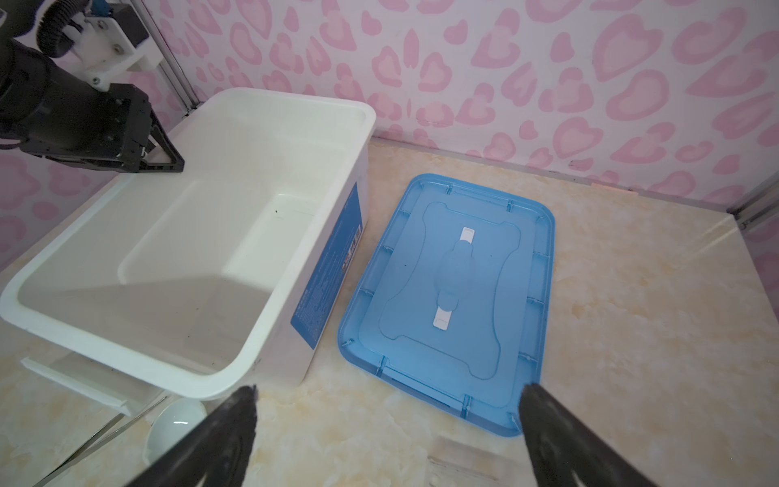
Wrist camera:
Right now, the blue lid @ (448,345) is 27 cm from the gripper tips.
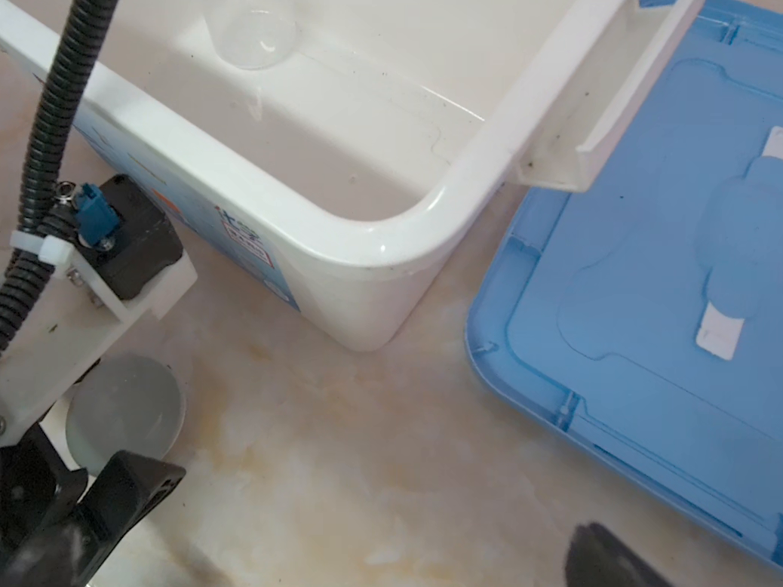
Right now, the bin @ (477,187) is 9 cm from the gripper tips.
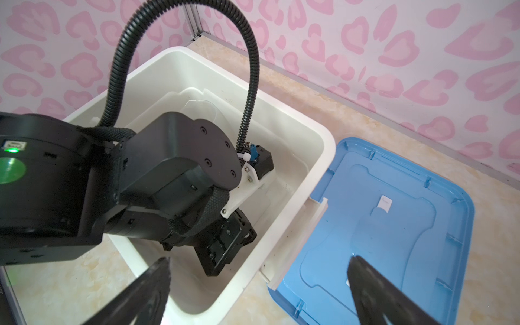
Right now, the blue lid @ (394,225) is 33 cm from the gripper tips.
